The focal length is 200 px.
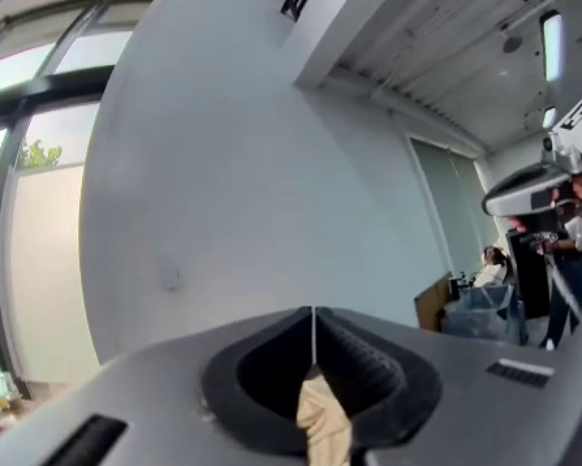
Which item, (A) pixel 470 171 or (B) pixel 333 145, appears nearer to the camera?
(B) pixel 333 145

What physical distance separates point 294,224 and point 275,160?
0.35 m

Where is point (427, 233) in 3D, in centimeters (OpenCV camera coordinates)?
(116.3, 2.9, 144.8)

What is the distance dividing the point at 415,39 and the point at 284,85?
1.12m

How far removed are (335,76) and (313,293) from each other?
149.2cm

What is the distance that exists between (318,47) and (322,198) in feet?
3.01

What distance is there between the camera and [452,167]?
91.69 inches

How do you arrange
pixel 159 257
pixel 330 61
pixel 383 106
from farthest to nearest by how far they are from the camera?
pixel 383 106
pixel 330 61
pixel 159 257

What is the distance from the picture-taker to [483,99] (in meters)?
1.51

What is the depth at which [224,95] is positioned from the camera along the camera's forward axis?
0.92 meters

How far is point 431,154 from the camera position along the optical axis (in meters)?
2.08

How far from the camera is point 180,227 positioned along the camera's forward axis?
2.502 ft

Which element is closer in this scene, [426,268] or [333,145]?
[333,145]

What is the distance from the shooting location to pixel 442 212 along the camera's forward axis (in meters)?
1.86

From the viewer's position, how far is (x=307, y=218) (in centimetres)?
100.5

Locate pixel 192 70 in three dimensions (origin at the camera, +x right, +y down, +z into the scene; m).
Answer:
(-0.599, -0.903, 0.858)

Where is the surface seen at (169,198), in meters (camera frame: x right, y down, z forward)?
(-0.509, -0.134, 0.760)

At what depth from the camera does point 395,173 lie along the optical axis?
1404 millimetres

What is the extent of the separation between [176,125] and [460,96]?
9.643ft

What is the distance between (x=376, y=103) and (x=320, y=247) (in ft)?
5.00

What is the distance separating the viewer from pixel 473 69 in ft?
3.52

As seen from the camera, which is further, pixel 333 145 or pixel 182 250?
pixel 333 145

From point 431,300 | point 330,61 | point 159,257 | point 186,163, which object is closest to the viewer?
point 159,257
